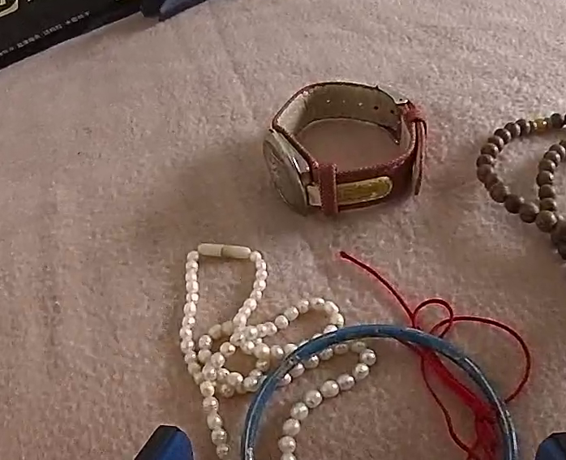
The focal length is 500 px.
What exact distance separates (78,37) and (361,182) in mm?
282

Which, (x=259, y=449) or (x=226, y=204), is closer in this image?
(x=259, y=449)

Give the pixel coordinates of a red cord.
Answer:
(482,431)

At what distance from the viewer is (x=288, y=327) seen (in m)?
0.145

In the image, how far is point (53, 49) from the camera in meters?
0.332

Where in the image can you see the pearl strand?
(236,342)

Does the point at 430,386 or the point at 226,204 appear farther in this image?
the point at 226,204

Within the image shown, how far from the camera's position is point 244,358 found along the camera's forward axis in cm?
14.0

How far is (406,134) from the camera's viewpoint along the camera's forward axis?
0.173 meters

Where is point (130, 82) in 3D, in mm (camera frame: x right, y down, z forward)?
(-86, -83, 263)

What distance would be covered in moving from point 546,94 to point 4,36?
36.1 cm

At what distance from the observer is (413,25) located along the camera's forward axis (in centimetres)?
26.1

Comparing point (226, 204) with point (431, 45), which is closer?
point (226, 204)

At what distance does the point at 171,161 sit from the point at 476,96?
0.134 metres

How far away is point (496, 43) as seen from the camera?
239 mm

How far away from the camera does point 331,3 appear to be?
0.961 feet

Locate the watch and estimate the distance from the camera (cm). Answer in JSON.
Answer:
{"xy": [348, 147], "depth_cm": 19.0}

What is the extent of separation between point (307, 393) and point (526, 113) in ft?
0.496

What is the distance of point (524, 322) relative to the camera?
13.2 cm

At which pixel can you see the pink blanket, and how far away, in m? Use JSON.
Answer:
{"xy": [32, 243], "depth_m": 0.191}

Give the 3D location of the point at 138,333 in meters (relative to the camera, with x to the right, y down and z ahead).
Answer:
(-0.046, 0.031, 0.152)
